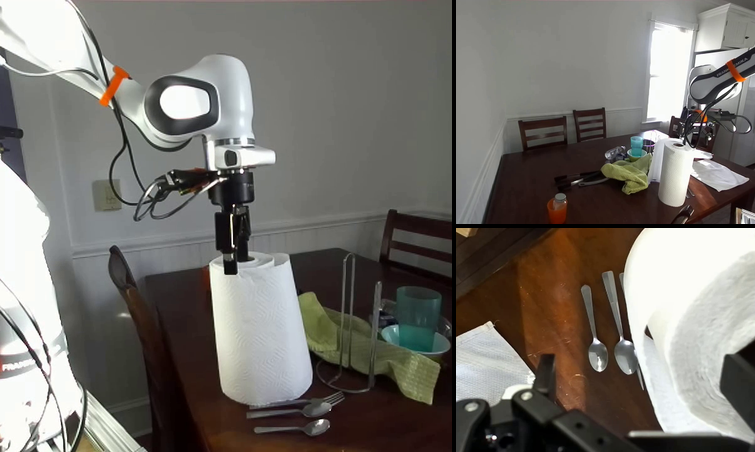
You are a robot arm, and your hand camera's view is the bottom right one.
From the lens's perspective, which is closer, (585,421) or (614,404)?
(585,421)

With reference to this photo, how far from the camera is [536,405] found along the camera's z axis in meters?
0.11

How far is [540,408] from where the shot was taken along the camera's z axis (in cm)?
10.7

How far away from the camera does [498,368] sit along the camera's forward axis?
481 millimetres

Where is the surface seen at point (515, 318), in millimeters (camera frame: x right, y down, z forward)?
(-136, -32, 456)

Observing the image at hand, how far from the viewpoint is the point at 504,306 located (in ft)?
1.47

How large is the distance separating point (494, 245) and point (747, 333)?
1.13m

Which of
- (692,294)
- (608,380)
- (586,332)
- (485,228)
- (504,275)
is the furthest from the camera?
(485,228)

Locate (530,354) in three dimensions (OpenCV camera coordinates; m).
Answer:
(-0.119, 0.023, 0.480)

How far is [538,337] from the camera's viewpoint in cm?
46.8

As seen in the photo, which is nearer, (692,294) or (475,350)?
(692,294)

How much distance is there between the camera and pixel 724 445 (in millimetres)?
95

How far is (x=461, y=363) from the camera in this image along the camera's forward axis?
47.5cm

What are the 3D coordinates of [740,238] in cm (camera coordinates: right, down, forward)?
(6.6, -5.0, 15.7)

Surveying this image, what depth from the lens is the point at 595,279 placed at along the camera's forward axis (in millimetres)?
434

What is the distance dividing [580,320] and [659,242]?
8.51 inches

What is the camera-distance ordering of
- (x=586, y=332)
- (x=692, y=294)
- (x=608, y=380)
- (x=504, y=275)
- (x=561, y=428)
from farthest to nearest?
(x=608, y=380), (x=586, y=332), (x=504, y=275), (x=692, y=294), (x=561, y=428)

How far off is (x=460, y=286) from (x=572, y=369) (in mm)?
924

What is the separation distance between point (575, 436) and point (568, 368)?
1.336 ft

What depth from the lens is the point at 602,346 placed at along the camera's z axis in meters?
0.47

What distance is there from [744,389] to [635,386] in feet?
1.19

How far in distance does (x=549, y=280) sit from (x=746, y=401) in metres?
0.34

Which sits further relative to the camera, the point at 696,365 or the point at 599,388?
the point at 599,388
